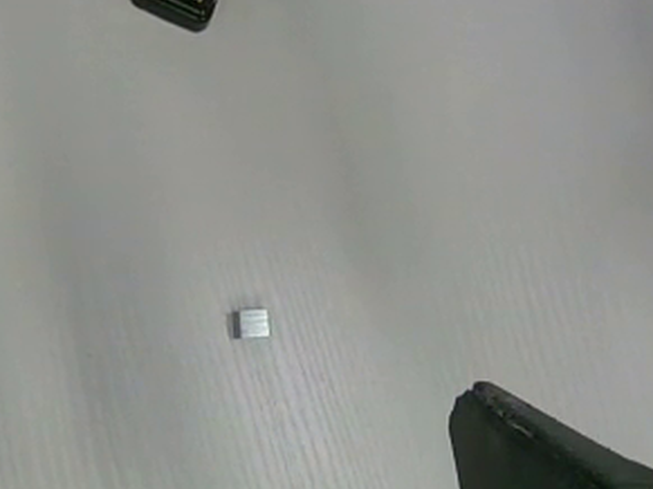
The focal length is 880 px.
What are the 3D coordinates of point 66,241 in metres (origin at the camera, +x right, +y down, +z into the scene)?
(-0.092, -0.001, 0.303)

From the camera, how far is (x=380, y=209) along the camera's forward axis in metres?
0.359

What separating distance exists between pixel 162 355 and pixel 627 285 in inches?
8.35

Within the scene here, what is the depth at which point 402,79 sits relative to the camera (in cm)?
37.2

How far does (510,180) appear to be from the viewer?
15.25 inches

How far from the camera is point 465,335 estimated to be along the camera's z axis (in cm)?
36.8

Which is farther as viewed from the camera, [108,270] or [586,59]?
[586,59]

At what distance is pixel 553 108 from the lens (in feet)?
1.320

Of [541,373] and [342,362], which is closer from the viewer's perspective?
[342,362]

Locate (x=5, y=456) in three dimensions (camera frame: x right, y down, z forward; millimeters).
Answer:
(-109, 72, 284)

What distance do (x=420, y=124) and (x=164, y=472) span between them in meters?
0.175

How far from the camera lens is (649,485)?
102mm

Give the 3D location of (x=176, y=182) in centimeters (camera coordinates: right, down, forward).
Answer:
(-5.6, -2.3, 32.4)

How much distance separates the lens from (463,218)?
14.76 inches

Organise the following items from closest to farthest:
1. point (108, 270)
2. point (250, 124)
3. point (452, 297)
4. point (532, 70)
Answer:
point (108, 270) < point (250, 124) < point (452, 297) < point (532, 70)

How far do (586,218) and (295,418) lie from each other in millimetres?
161

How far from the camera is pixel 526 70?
399 mm

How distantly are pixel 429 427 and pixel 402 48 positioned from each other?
155mm

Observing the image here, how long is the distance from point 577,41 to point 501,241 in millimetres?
101

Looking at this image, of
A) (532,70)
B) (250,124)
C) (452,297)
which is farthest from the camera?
(532,70)

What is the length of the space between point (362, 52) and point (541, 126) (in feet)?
0.290

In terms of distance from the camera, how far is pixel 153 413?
0.308 meters

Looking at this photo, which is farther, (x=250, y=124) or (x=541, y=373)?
(x=541, y=373)
